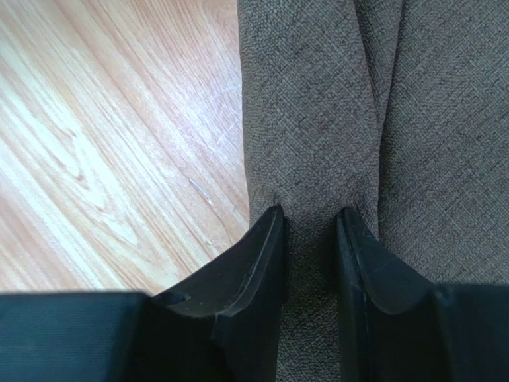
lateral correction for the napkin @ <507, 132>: Right.
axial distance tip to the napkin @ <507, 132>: 1.0 inches.
